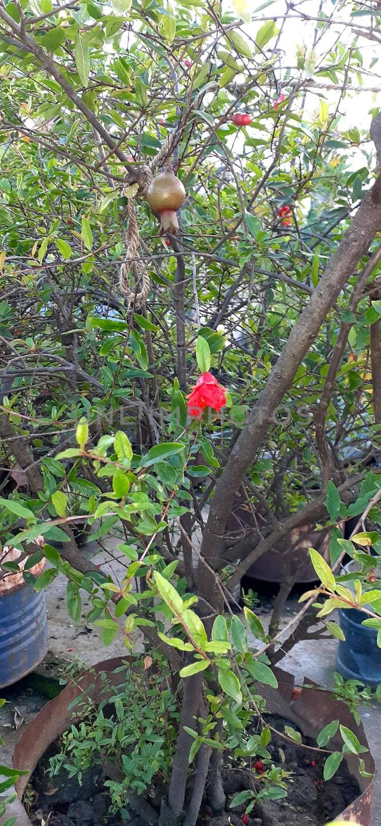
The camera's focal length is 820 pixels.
the spot at pixel (17, 708) depth = 154.7 centimetres.
the hanging pomegranate fruit located at (166, 198) or the dark plastic pot located at (280, 547) farther away = The dark plastic pot.
camera distance difference the spot at pixel (231, 549) vs the spot at pixel (192, 706) = 20.4 centimetres.
